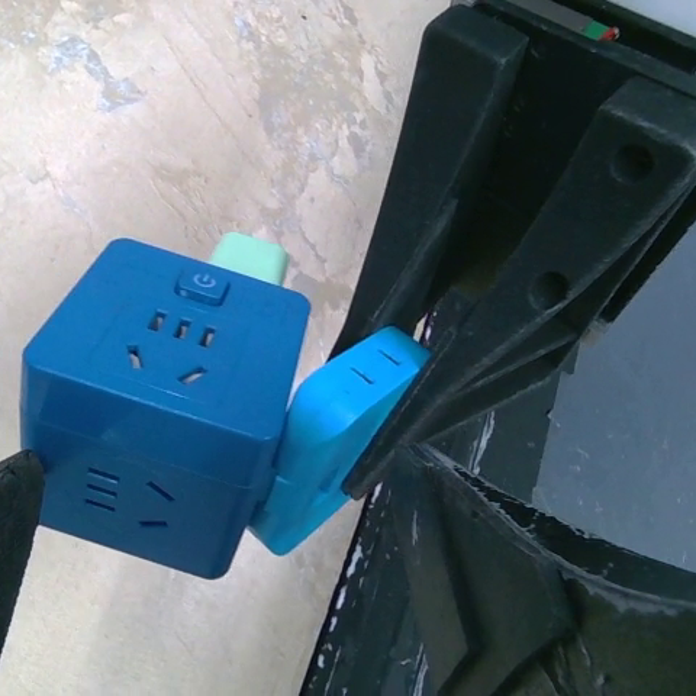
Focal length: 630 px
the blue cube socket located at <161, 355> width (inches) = 2.2
